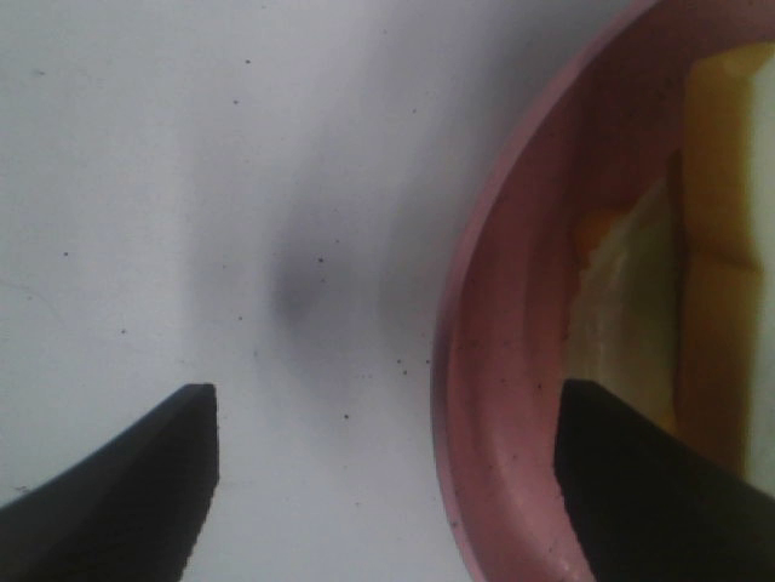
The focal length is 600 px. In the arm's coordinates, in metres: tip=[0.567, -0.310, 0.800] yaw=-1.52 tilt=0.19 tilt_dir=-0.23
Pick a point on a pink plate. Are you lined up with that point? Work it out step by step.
Pink plate: at (598, 136)
Spot straight below the gripper: (376, 356)
Gap right in the image ≈ 0.053 m
Gap up in the image ≈ 0.057 m
Image right, in the arm's axes = (cos(yaw), sin(yaw)) = (cos(-1.52), sin(-1.52)) = (0.051, -0.999)
Image up, in the arm's axes = (-sin(yaw), cos(yaw)) = (0.999, 0.051)
Move = gap right × image right + gap up × image up = 0.053 × (0.051, -0.999) + 0.057 × (0.999, 0.051) = (0.060, -0.050) m
Goal = tip + move = (0.567, -0.310) + (0.060, -0.050) = (0.627, -0.360) m
Length of the move = √(0.060² + (-0.050)²) = 0.078 m
Lined up (within 0.02 m)? 0.078 ≥ 0.02, so no
